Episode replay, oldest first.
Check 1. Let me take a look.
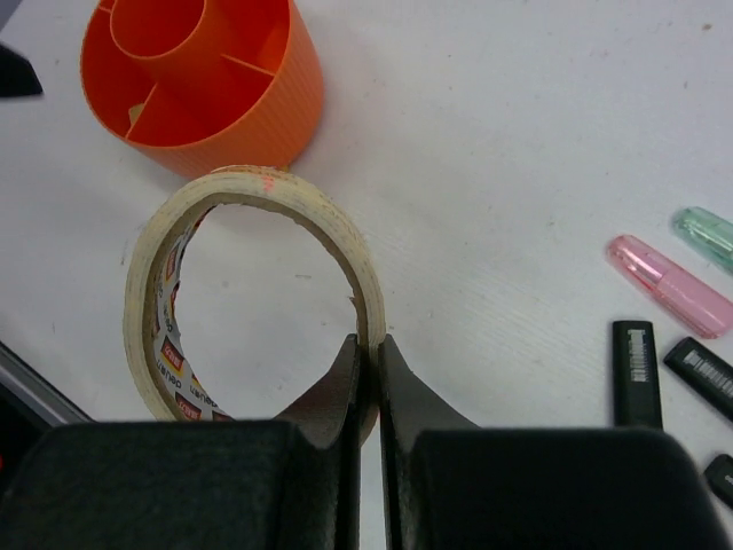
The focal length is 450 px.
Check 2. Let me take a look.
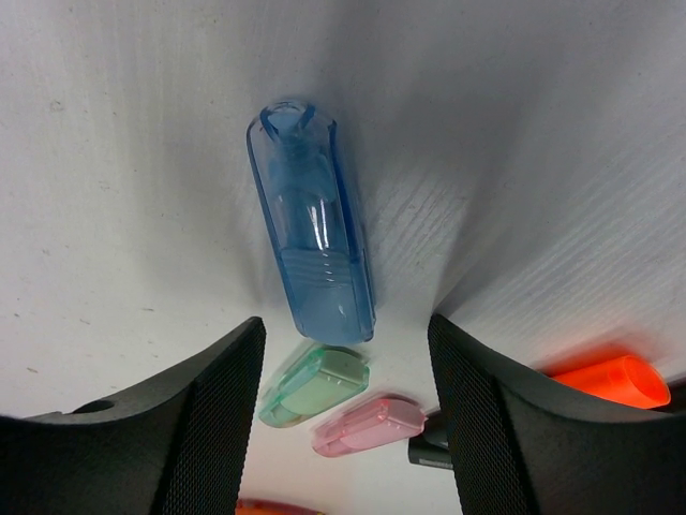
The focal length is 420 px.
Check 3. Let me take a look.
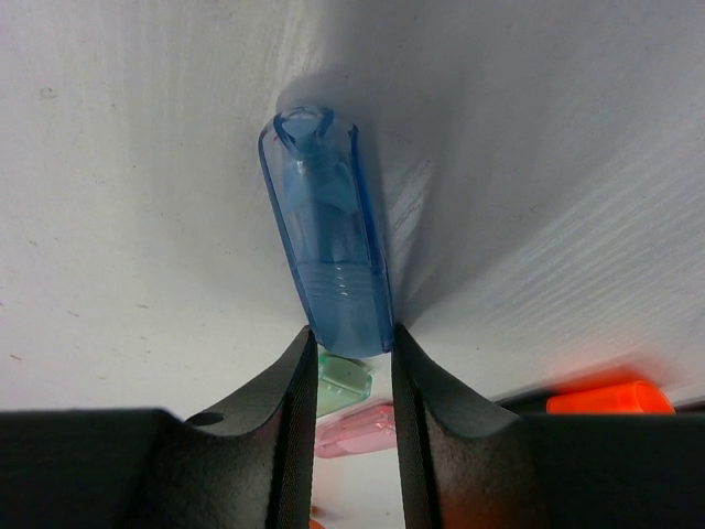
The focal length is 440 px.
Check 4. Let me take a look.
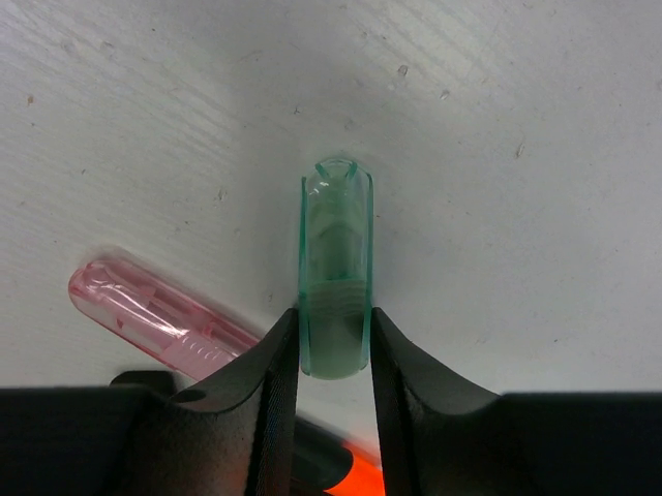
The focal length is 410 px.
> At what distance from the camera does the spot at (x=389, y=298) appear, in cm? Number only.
15.0
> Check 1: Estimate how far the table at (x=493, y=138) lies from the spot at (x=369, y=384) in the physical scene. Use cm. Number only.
26.2
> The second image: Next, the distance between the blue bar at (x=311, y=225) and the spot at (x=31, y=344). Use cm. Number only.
19.6
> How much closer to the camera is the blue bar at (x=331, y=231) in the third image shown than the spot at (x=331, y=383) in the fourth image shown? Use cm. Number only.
7.6
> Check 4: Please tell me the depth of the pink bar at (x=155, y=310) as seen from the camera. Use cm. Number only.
13.2
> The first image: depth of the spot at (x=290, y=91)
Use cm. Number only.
28.1
